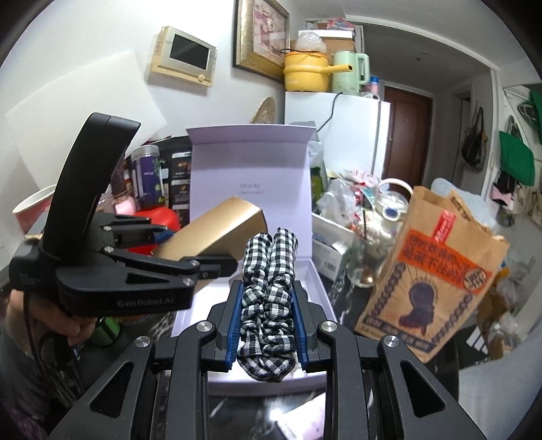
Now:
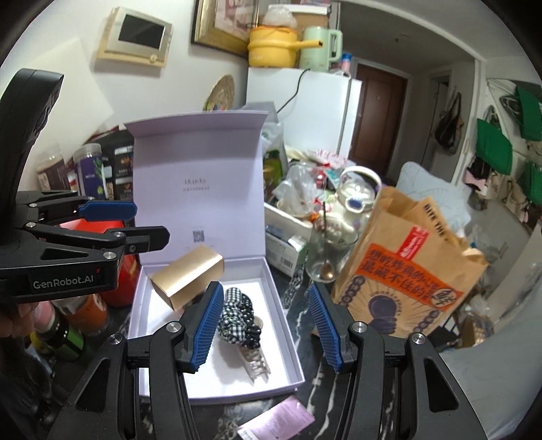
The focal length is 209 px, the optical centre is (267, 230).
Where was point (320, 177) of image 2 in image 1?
[357, 193]
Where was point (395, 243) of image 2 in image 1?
[429, 227]
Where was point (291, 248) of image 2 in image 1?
[335, 251]
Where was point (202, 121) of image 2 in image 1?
[256, 132]
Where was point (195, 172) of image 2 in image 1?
[251, 178]
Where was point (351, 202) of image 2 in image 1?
[387, 211]
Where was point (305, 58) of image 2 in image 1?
[336, 81]
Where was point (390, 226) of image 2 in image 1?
[424, 212]
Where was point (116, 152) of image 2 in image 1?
[173, 156]
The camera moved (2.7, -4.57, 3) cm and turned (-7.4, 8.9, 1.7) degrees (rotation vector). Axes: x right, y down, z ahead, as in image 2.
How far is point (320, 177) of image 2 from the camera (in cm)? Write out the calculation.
Same point in image 1: (357, 193)
Lens distortion: too large to triangulate
Depth ≈ 63.4 cm
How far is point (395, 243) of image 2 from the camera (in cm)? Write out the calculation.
Same point in image 1: (429, 227)
Lens distortion: too large to triangulate
Depth ≈ 17.3 cm
